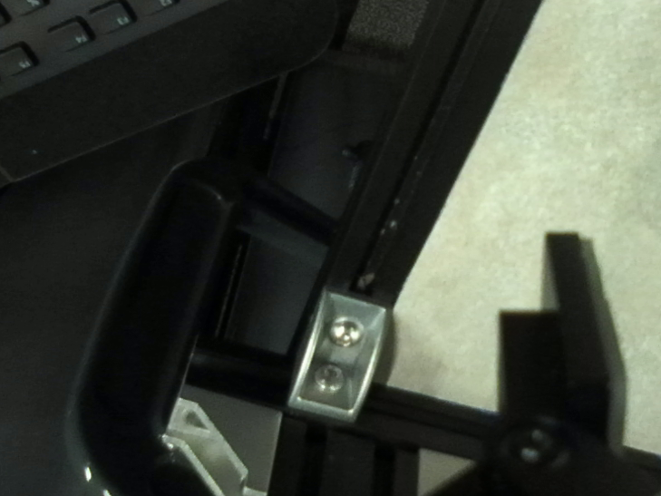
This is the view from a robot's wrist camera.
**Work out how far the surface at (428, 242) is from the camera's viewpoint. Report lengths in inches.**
About 9.9 in

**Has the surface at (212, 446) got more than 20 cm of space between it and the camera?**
Yes

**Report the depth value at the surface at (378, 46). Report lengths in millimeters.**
About 1184 mm

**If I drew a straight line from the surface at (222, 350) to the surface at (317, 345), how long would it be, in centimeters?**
About 2.9 cm

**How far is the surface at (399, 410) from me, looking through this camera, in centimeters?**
About 27.9 cm

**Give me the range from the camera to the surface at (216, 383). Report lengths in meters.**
About 0.269 m

